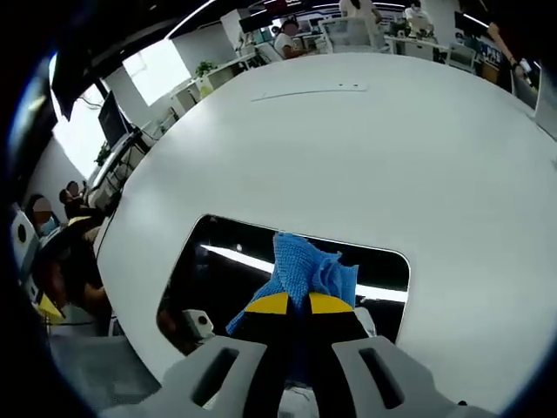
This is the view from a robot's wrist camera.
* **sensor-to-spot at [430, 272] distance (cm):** 10.7
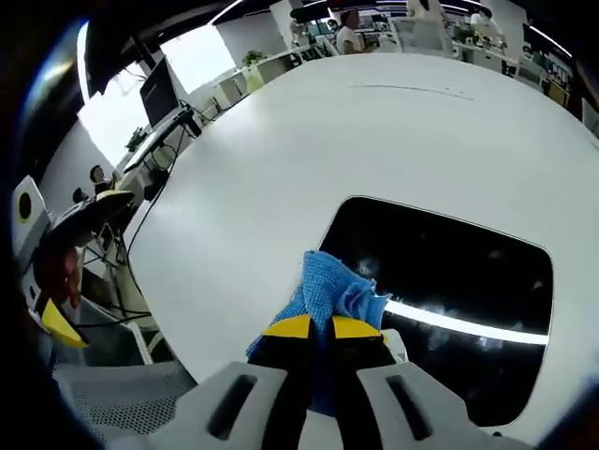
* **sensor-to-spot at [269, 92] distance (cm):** 57.6
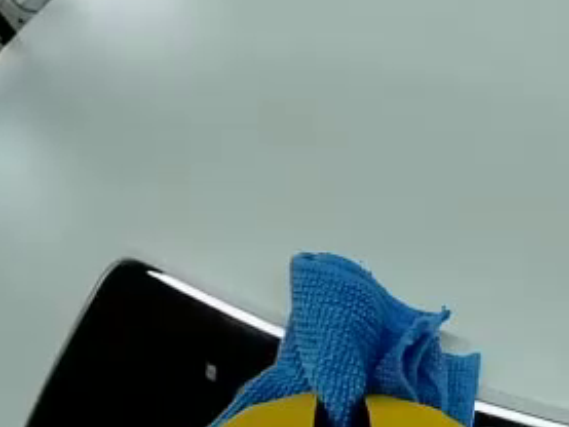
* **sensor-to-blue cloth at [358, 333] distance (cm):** 10.5
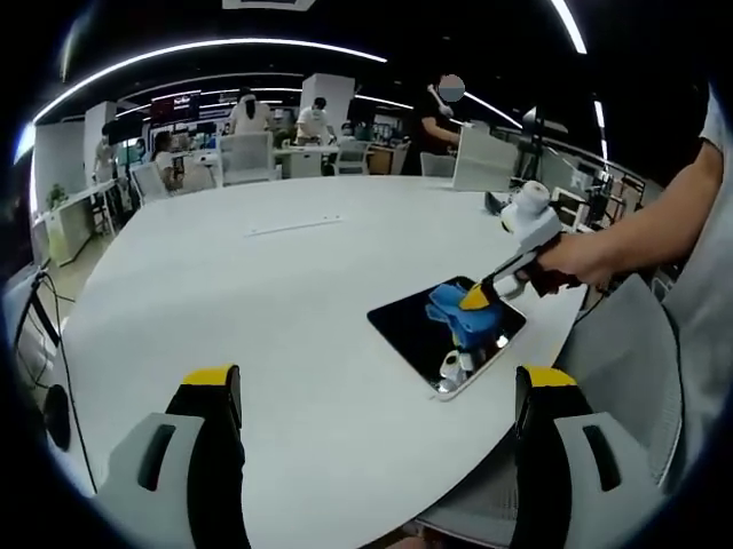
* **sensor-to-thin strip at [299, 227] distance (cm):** 61.0
